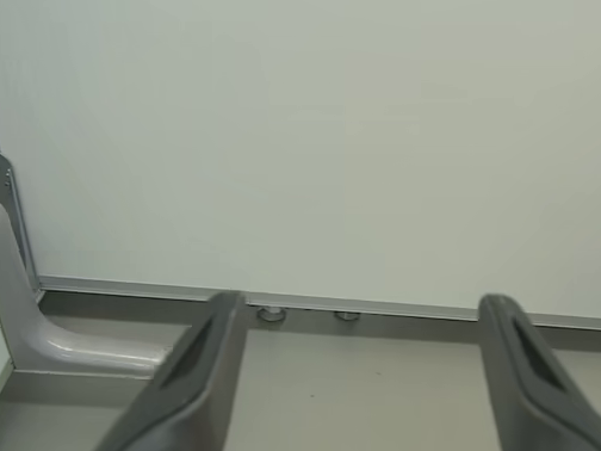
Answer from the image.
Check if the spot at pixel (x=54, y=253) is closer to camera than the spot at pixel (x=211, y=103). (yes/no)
No
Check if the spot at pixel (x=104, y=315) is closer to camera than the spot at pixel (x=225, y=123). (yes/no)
No
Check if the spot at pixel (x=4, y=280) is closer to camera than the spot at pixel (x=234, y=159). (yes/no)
Yes
